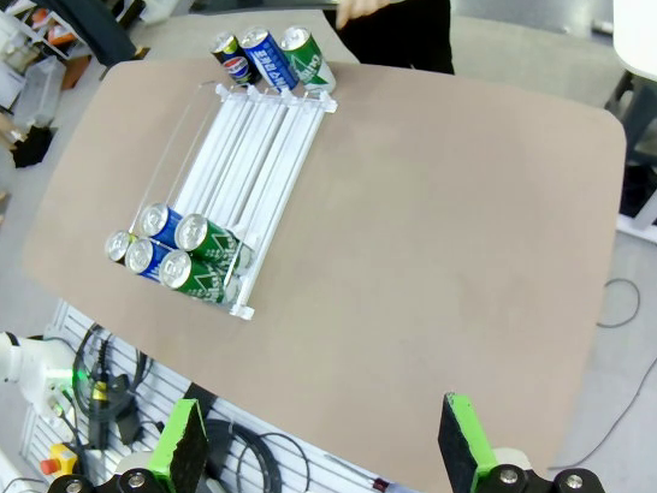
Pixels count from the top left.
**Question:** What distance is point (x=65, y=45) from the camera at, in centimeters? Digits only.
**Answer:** 274

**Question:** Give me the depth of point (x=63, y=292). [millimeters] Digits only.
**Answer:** 816

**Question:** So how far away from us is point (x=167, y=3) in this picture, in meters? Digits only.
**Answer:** 2.49

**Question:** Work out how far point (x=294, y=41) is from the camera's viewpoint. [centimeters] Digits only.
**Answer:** 61

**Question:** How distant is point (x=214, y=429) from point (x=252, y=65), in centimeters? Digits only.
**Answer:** 67

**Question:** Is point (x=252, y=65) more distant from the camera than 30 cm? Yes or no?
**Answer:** yes

